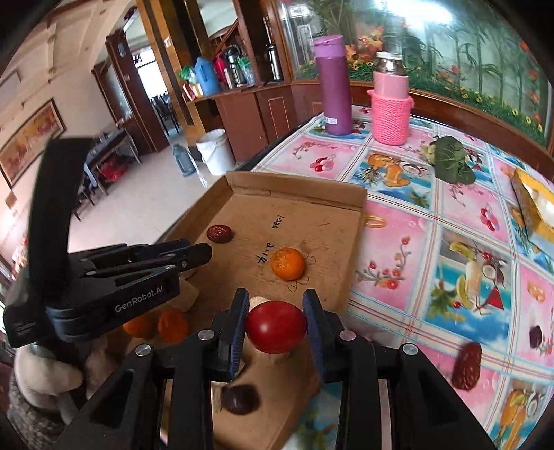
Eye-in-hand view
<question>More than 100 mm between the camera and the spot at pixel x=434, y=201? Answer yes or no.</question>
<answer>yes</answer>
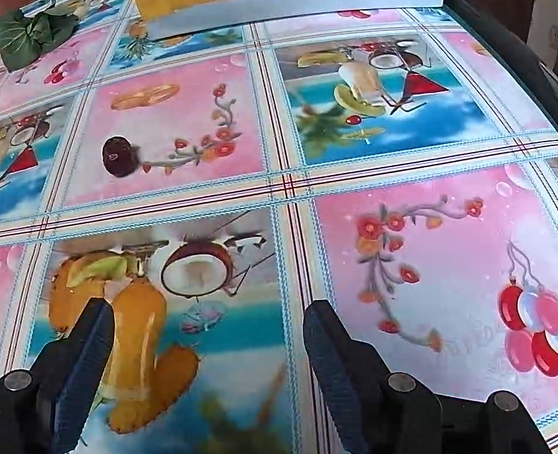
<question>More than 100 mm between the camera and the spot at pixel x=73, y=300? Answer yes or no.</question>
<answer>yes</answer>
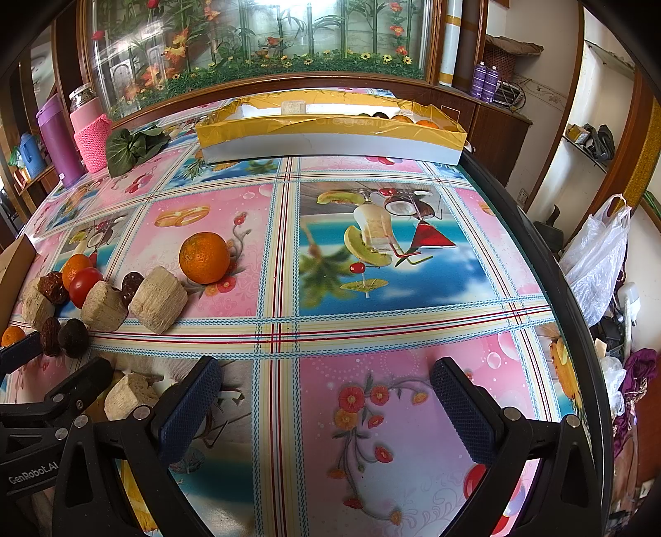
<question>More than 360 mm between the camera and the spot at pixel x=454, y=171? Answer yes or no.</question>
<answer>no</answer>
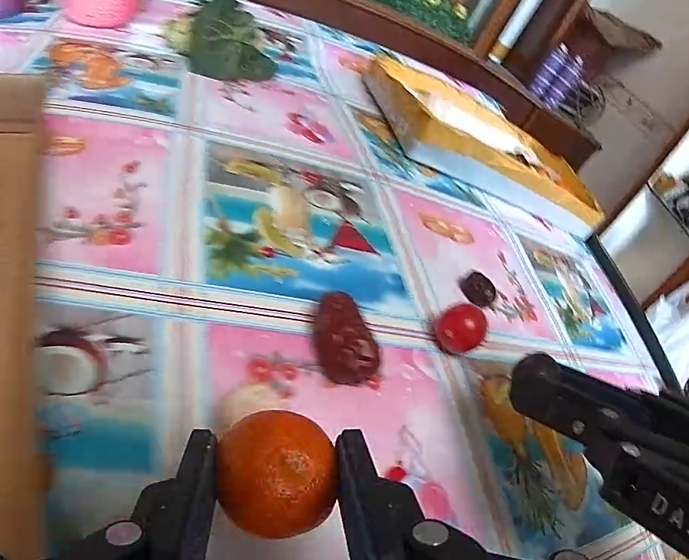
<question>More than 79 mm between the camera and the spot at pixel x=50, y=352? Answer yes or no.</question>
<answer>yes</answer>
